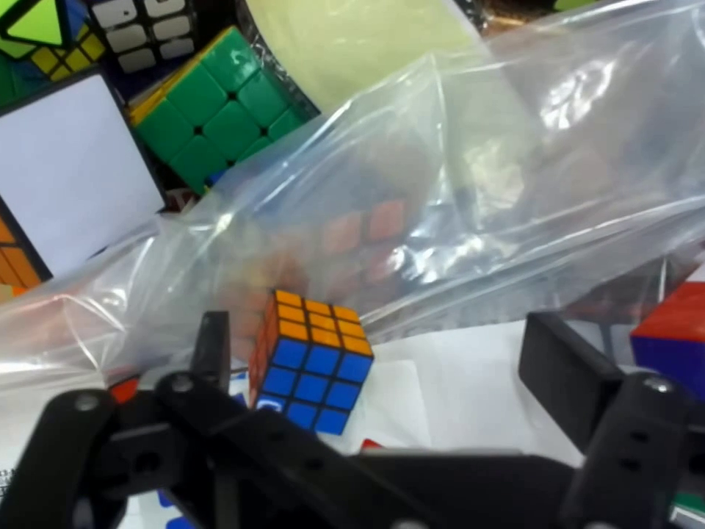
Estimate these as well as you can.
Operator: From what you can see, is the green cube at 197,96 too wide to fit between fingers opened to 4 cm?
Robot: no
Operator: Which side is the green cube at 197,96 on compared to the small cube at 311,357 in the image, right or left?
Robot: left
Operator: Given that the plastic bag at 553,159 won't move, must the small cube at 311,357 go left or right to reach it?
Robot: right
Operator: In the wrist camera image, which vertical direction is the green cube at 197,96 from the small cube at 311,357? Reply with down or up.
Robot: up
